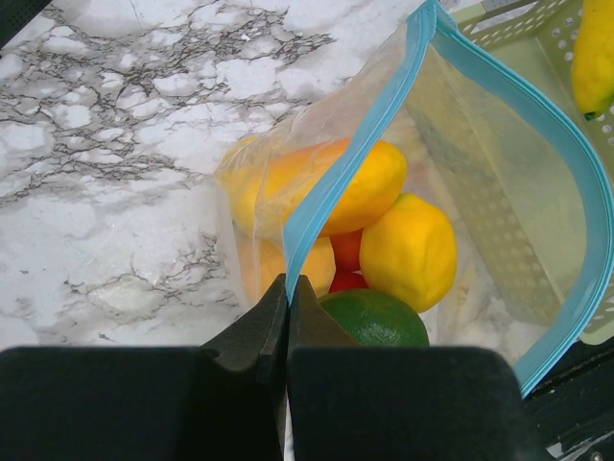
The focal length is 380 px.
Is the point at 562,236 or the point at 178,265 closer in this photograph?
the point at 178,265

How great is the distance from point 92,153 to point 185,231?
10.7 cm

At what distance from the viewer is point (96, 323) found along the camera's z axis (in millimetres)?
310

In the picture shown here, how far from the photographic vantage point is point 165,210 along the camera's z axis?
13.07 inches

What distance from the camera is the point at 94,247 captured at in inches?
12.50

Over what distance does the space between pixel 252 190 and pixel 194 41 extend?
0.710 ft

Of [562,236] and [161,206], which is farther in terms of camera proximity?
[562,236]

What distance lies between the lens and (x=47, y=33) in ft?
1.098

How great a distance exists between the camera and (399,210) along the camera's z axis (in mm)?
246

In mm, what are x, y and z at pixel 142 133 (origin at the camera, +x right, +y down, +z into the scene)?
(-152, -92, 338)

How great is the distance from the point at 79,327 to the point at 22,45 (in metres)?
0.253

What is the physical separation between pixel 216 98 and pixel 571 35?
14.83 inches

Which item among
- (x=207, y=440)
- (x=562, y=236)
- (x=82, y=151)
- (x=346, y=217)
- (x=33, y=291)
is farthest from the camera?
(x=562, y=236)

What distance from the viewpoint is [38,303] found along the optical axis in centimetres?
30.4

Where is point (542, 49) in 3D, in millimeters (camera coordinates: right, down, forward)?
(266, -212, 425)

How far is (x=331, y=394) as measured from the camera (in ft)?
0.100

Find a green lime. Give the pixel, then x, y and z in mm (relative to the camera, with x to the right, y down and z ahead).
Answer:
(376, 319), at (37, 47, 209)

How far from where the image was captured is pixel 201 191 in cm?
34.0
